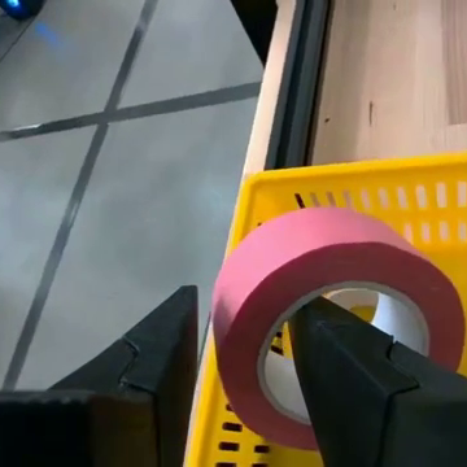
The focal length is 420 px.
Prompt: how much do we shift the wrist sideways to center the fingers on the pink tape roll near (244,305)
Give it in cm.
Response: left: 0.3 cm

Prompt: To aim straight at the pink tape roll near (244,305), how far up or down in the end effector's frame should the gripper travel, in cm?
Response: up: 0.9 cm

